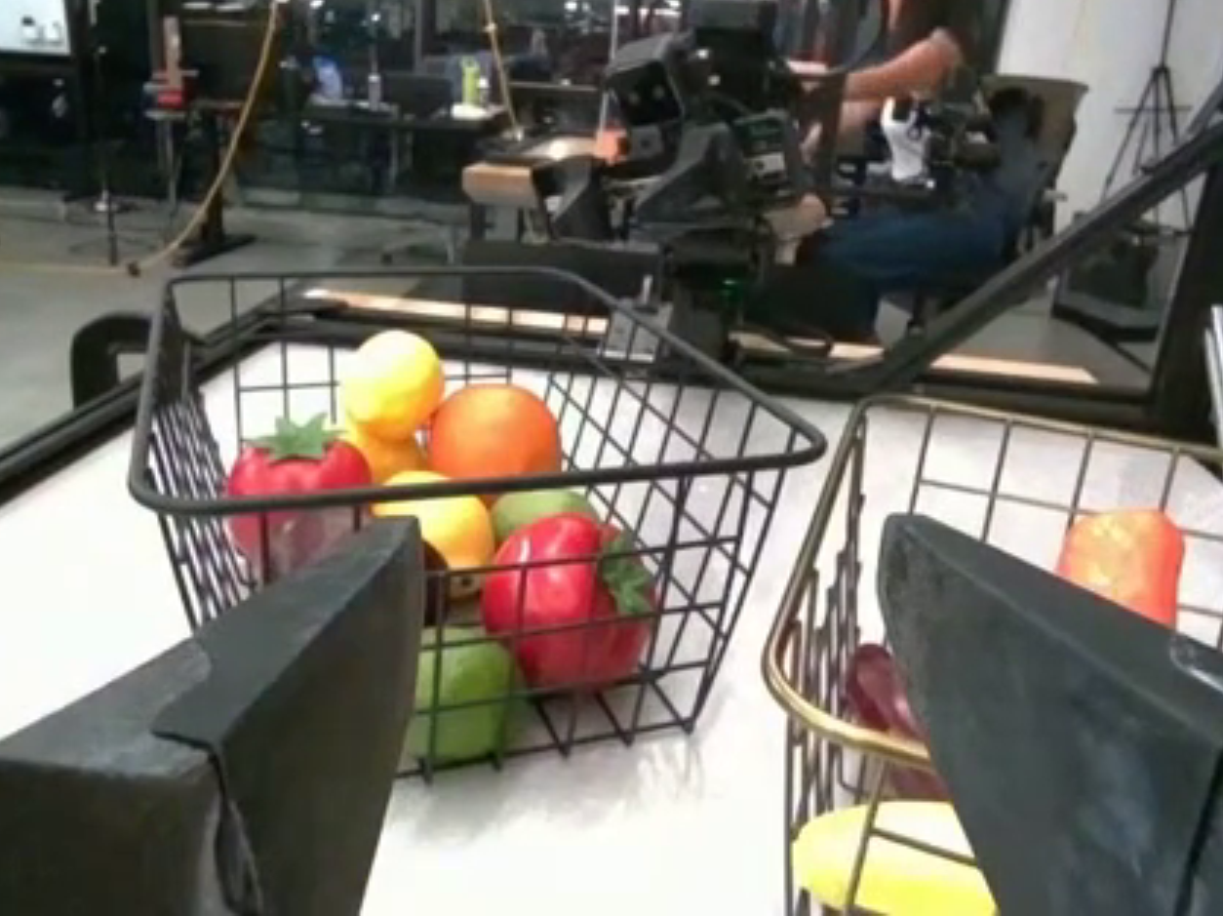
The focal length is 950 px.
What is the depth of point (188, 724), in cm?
6.0
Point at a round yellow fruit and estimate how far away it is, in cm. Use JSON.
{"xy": [396, 376], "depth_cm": 46.7}
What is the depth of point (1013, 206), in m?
2.280
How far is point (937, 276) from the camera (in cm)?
236.5
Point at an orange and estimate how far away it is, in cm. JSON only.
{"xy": [493, 434], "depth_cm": 45.1}
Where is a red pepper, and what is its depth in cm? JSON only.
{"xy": [566, 604], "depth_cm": 34.3}
